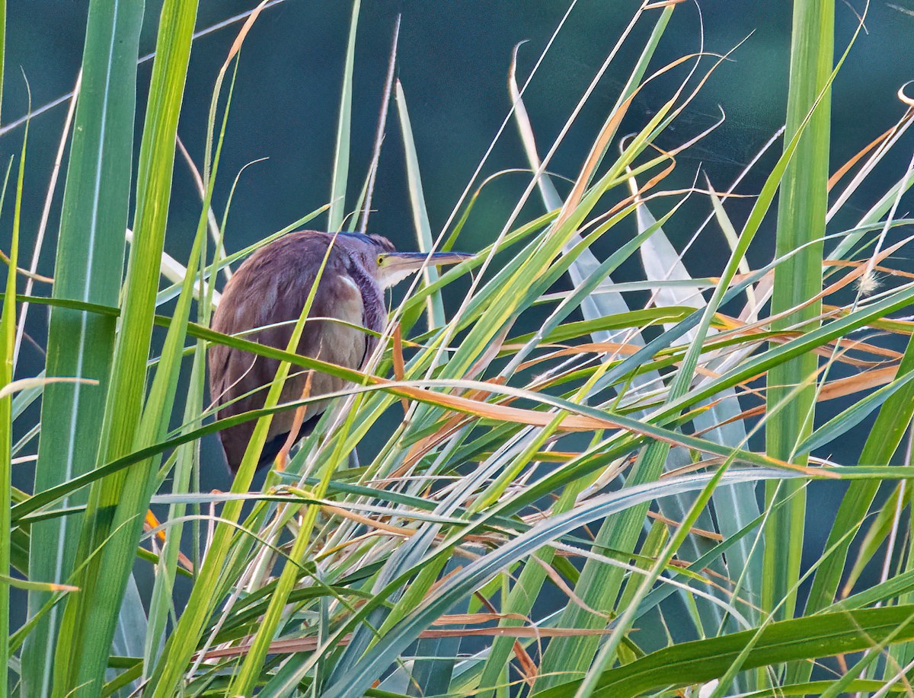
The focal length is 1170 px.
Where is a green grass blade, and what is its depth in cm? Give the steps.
Location: (419, 208)
Edge pixels: (398, 81), (439, 325)
Apparent span = √((439 − 398)² + (325 − 81)²) = 247 px
Actual span ≈ 14.0 cm
Distance from the camera = focal length × actual span ÷ apparent span = 1170 × 14.0 ÷ 247 = 66.3 cm
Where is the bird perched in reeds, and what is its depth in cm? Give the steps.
Location: (279, 313)
Edge pixels: (220, 438), (379, 236)
Apparent span = √((379 − 220)² + (438 − 236)²) = 257 px
Actual span ≈ 16.8 cm
Distance from the camera = focal length × actual span ÷ apparent span = 1170 × 16.8 ÷ 257 = 76.5 cm
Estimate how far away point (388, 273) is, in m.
0.88
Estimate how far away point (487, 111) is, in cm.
94.3
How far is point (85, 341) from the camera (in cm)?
43.8
